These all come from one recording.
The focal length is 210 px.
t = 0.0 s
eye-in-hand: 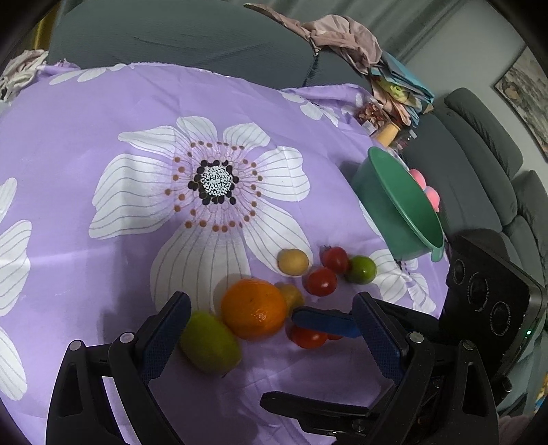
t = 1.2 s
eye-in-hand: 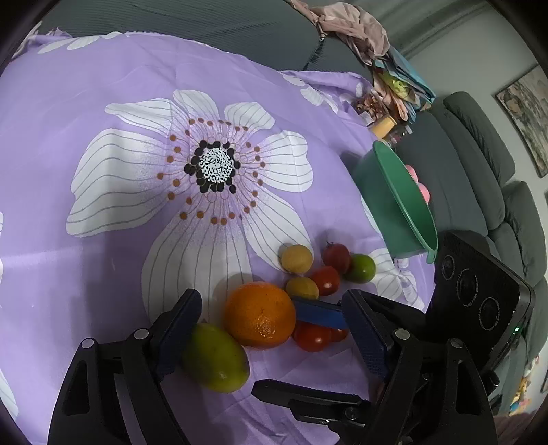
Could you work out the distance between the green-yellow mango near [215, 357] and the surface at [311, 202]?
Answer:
18.3 cm
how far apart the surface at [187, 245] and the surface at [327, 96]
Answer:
63.2 cm
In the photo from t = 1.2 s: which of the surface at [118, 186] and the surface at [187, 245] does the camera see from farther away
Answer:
the surface at [187, 245]
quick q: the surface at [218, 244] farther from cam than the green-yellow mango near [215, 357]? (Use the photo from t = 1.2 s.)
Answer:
yes
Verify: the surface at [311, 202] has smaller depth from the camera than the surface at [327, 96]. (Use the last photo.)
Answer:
yes
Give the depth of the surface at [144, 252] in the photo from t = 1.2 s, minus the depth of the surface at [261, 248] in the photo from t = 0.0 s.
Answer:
-9.2 cm
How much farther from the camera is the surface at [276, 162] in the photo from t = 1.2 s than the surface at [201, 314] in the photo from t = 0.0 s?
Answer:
8.5 cm
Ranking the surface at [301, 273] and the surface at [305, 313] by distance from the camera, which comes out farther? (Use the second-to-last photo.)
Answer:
the surface at [301, 273]
